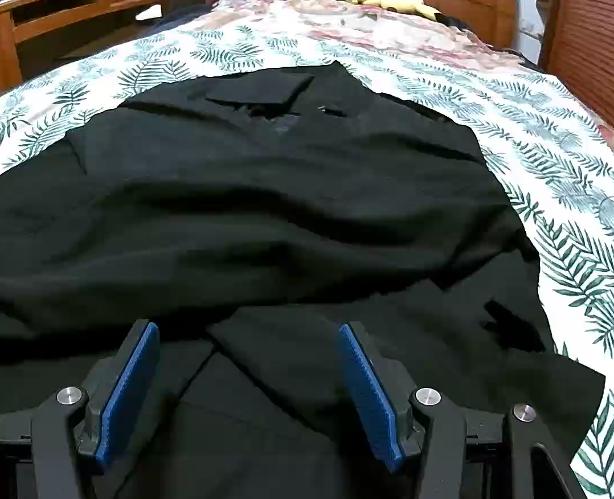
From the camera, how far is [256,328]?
0.144m

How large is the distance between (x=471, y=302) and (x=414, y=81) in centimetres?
52.5

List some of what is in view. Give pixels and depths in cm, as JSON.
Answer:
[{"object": "black coat", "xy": [251, 203], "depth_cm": 17.0}]

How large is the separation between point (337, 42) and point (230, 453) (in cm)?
87.5

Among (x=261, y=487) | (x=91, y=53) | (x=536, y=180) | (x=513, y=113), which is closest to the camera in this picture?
(x=261, y=487)

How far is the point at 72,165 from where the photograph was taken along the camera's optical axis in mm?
223

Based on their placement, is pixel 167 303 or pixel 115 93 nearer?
pixel 167 303

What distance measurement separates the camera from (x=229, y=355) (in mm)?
138

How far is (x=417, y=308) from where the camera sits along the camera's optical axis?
0.160 meters

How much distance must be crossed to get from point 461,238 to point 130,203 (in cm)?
17.6

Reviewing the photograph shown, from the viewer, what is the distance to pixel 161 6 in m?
0.960

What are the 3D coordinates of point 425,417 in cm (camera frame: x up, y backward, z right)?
(-3.7, -7.1, 2.8)

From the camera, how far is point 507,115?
0.494 m

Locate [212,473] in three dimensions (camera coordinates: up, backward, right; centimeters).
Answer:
(-7.5, -10.1, -2.9)

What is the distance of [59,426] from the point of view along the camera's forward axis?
0.178ft

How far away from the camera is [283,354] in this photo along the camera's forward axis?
136mm

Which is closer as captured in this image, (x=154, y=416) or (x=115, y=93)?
(x=154, y=416)

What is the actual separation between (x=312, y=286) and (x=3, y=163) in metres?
0.344
